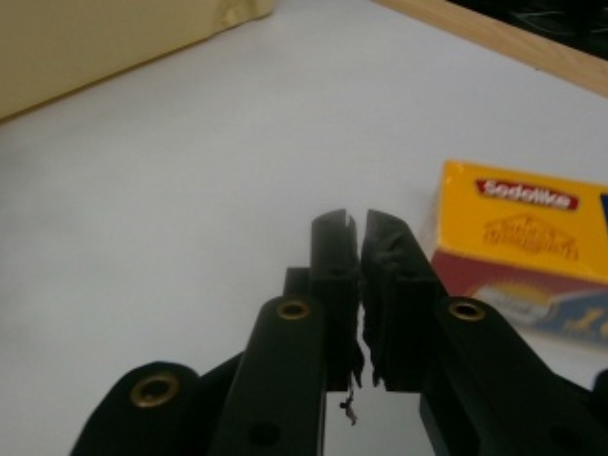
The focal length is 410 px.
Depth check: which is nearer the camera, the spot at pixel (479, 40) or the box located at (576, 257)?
box located at (576, 257)
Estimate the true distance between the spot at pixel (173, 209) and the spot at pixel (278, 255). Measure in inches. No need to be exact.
3
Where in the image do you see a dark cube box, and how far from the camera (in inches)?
dark cube box not visible
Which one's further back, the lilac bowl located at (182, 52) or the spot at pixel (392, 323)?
not in view
